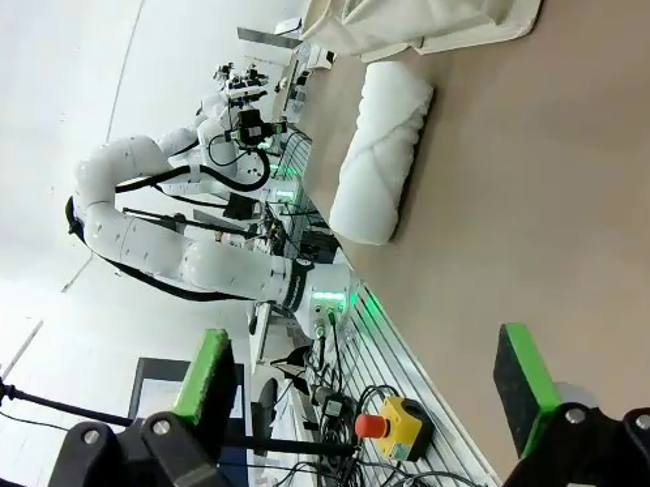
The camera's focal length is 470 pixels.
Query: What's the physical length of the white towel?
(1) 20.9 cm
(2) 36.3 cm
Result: 1
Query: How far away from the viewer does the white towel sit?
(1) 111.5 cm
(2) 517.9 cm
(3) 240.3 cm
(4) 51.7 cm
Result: 4
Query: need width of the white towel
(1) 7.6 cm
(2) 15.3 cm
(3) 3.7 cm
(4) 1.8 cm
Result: 1
